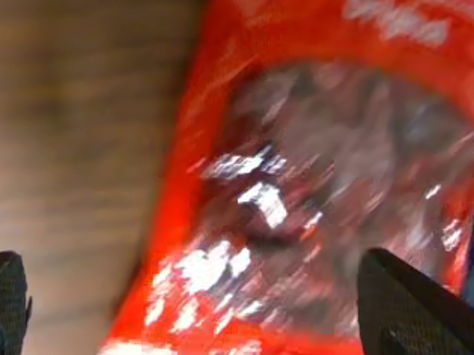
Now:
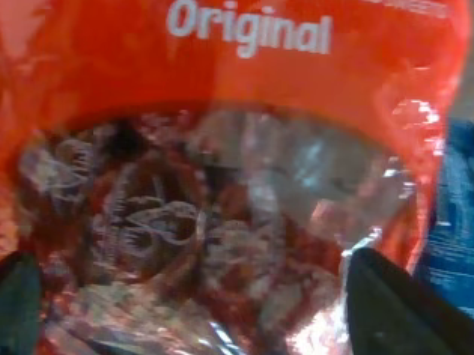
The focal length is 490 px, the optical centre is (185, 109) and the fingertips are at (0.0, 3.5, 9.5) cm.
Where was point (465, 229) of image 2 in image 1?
out of view
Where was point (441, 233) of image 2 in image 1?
out of view
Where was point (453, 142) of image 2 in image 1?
out of view
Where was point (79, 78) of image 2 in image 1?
[282, 35]
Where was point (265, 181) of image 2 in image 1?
[386, 126]
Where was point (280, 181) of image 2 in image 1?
[395, 128]
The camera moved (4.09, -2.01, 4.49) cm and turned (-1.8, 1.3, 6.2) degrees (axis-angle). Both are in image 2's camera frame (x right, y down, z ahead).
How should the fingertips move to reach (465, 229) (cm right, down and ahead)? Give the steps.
Same point in image 1: out of view, so can't triangulate
Depth ≈ 12.2 cm
Right of the camera = (x - centre x) × depth / focal length = (465 - 185) × 12.2 / 490 = 7.0 cm
Down from the camera = (y - centre y) × depth / focal length = (229 - 109) × 12.2 / 490 = 3.0 cm
From the fingertips = (right, down, depth) - fingertips = (7.0, 3.0, 12.2) - (0.0, 3.5, 9.5) = (7.0, -0.5, 2.7) cm
Between the fingers? no
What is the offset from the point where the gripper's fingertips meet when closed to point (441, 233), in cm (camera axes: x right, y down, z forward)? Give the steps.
Same point in image 1: out of view, so can't triangulate
Depth ≈ 12.3 cm
Right of the camera = (x - centre x) × depth / focal length = (441 - 185) × 12.3 / 490 = 6.4 cm
Down from the camera = (y - centre y) × depth / focal length = (233 - 109) × 12.3 / 490 = 3.1 cm
From the fingertips = (right, down, depth) - fingertips = (6.4, 3.1, 12.3) - (0.0, 3.5, 9.5) = (6.4, -0.4, 2.8) cm
Between the fingers? no
